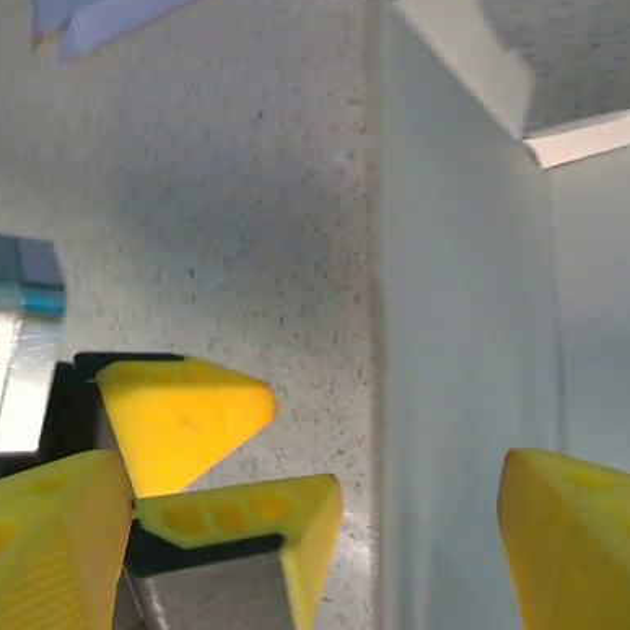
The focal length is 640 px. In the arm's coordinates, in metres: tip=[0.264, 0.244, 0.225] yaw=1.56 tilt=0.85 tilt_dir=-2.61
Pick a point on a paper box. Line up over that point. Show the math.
Paper box: pixel (599, 287)
Going straight down, the gripper lands at: (566, 426)
Offset right in the picture: about 0.019 m
Offset up in the picture: about 0.058 m
Picture right, in the arm's axes = (cos(yaw), sin(yaw)) = (cos(1.56), sin(1.56)) = (0.011, 1.000)
Picture up, in the arm's axes = (-sin(yaw), cos(yaw)) = (-1.000, 0.011)
Move = offset right * picture right + offset up * picture up = 0.019 * (0.011, 1.000) + 0.058 * (-1.000, 0.011) = (-0.058, 0.020) m
Goal = tip + move = (0.264, 0.244) + (-0.058, 0.020) = (0.206, 0.264) m
Length of the move = sqrt((-0.058)^2 + 0.020^2) = 0.061 m
Lined up before the move (within 0.02 m)? 0.061 >= 0.02, so no
